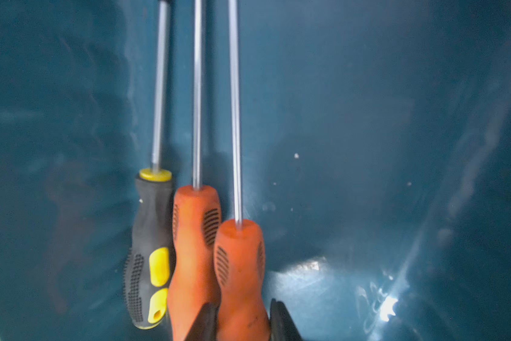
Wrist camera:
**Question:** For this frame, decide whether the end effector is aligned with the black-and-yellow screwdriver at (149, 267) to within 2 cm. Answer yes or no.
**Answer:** No

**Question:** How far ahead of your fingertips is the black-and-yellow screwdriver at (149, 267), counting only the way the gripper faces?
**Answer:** 1.1 cm

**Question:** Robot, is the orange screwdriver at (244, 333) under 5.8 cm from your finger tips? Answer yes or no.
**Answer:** Yes

